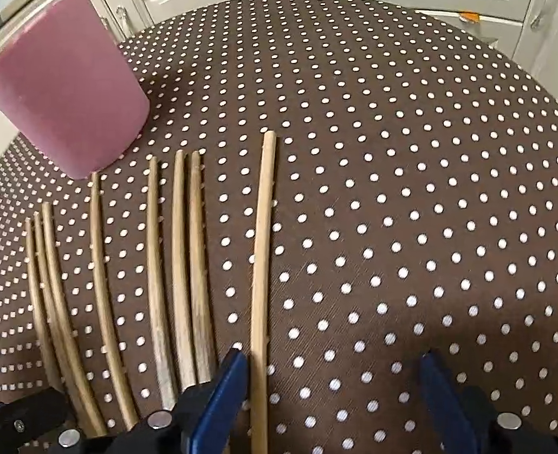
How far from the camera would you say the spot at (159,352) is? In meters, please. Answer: 0.129 m
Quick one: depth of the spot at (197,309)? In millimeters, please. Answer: 133 mm
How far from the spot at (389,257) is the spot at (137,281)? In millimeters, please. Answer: 116 mm
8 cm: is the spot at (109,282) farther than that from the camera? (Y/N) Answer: Y
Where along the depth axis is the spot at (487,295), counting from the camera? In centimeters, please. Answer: 11.3 cm
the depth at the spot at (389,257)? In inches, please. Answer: 5.1 in
